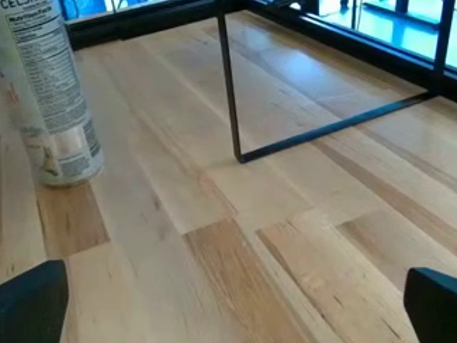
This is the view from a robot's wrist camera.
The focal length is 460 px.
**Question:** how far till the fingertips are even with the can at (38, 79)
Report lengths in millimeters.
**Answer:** 234

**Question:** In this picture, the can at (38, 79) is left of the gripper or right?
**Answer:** left

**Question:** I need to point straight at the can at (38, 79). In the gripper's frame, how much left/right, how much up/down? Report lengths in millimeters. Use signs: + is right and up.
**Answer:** -126, 27

